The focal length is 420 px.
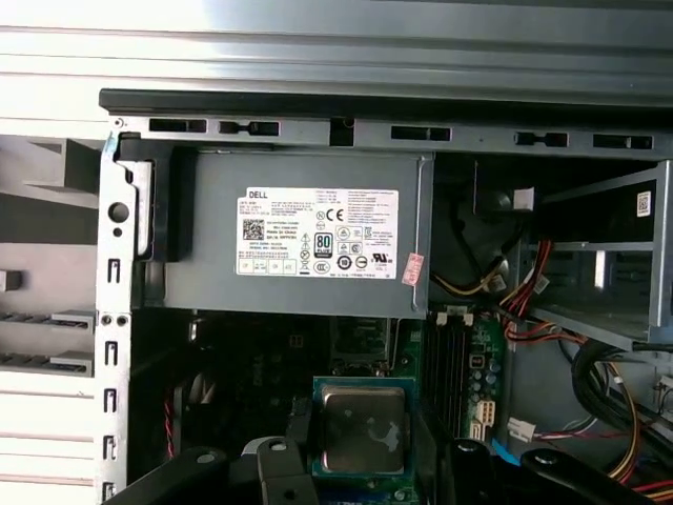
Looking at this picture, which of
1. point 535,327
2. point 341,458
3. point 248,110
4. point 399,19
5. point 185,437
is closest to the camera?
point 341,458

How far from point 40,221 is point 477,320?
1.069ft

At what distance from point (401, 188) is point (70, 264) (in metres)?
0.31

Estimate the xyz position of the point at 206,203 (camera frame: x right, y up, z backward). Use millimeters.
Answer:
(-63, 27, -201)

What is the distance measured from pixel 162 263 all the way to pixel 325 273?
7.9 cm

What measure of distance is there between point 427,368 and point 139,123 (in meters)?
0.27

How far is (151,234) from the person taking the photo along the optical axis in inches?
7.54

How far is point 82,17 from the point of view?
0.36 m

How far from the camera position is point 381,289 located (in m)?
0.20

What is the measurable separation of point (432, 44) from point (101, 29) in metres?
0.29

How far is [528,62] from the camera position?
13.83 inches

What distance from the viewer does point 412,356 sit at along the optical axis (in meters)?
0.34

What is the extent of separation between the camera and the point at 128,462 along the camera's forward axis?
19.3 cm

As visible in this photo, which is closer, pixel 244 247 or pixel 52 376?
pixel 244 247

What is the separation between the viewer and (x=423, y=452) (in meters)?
0.13

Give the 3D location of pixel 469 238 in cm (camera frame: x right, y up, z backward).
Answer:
(11.1, 1.7, -34.9)

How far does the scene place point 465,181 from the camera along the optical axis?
0.35m

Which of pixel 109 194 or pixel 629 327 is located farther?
pixel 629 327

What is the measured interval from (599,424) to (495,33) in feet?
1.09

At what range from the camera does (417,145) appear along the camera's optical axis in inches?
7.47

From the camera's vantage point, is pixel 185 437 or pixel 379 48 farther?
pixel 379 48

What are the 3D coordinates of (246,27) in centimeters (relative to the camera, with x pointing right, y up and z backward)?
(-7.8, 20.0, -35.7)

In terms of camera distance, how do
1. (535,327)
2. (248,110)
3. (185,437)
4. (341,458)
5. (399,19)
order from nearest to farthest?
(341,458) < (248,110) < (185,437) < (535,327) < (399,19)
